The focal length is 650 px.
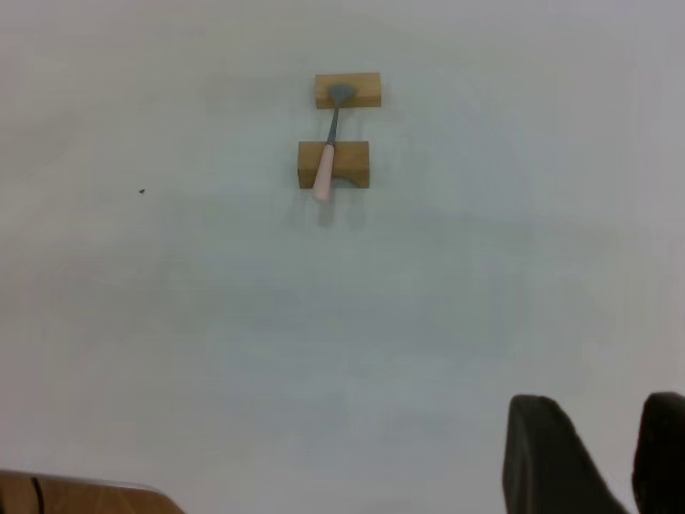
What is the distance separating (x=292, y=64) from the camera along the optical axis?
64.0 cm

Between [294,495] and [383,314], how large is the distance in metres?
0.15

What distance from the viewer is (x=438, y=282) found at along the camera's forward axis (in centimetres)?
52.4

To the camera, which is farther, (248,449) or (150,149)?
(150,149)

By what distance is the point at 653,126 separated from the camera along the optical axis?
59.7cm

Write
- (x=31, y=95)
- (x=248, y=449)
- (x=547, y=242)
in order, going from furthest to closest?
(x=31, y=95) → (x=547, y=242) → (x=248, y=449)

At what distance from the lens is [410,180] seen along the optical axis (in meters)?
0.57

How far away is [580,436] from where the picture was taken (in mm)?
464

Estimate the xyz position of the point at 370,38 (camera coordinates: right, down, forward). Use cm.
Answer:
(3.4, -22.5, 65.5)

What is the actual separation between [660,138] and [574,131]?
0.08 metres

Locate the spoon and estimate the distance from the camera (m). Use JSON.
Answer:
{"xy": [325, 175], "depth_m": 0.533}

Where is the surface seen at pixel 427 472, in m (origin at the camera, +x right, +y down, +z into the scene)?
(0.063, 0.146, 0.453)

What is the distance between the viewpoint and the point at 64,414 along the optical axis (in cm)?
47.7

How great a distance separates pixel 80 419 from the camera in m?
0.47

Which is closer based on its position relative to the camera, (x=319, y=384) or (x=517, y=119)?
(x=319, y=384)

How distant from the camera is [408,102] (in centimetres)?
61.5

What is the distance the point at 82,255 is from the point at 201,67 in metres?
0.22

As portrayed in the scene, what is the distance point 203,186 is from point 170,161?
1.69 inches
